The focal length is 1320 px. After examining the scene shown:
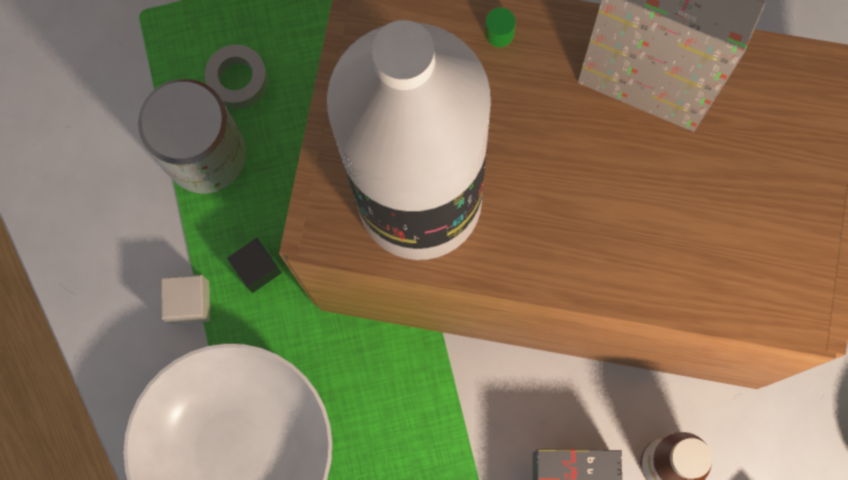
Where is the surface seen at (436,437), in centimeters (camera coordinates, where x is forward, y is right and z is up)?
(114.4, 1.1, -17.1)

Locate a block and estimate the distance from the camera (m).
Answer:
[254, 265], 1.145 m

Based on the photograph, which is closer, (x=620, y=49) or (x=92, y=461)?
(x=620, y=49)

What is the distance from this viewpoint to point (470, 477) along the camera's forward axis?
113.7 cm

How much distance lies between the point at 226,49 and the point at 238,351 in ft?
0.91

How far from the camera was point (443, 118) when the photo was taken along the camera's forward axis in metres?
0.68

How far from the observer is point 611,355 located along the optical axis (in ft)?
3.63

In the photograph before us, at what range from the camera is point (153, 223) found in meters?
1.19

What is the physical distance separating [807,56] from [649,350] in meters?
0.25

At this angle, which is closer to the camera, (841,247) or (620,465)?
(841,247)

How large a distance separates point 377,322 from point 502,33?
1.086 feet

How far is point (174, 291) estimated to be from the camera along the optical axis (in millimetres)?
1138

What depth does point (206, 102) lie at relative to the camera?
3.590 ft

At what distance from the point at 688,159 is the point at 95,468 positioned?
1236 mm

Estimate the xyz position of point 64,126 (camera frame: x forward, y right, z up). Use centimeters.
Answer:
(121.0, -32.8, 10.4)

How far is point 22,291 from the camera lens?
1965 mm

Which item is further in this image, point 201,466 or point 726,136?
point 201,466

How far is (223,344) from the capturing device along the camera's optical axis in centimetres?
111.9
